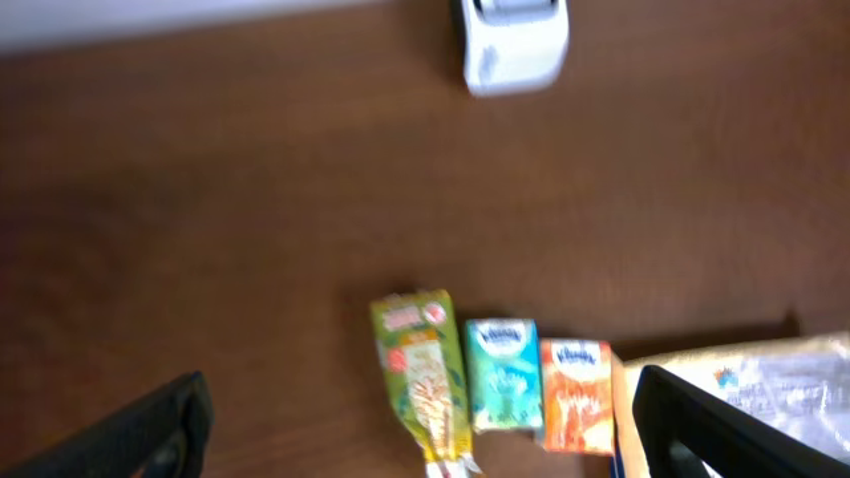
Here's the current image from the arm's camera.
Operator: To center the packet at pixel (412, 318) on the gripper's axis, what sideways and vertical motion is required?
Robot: left 0.9 cm; down 10.4 cm
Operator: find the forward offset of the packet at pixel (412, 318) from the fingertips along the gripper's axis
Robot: ~16.9 cm
